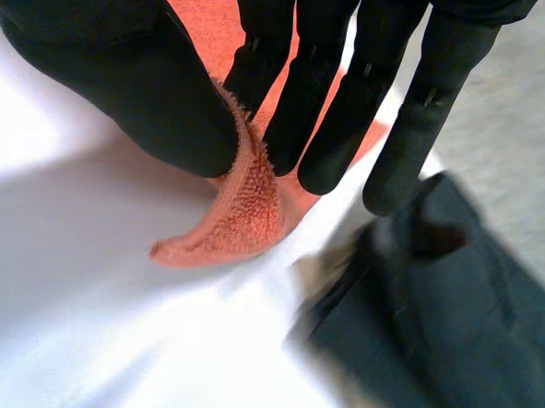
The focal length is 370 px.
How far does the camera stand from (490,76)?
0.52 m

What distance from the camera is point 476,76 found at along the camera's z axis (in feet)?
1.72

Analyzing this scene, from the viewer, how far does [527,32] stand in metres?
0.47

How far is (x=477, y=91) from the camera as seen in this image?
530 millimetres

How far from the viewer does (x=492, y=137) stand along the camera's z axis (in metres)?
0.55

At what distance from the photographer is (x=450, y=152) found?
58.2 centimetres

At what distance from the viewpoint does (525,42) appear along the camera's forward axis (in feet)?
1.58

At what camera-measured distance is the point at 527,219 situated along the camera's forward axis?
567 mm

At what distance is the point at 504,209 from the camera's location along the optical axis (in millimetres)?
577
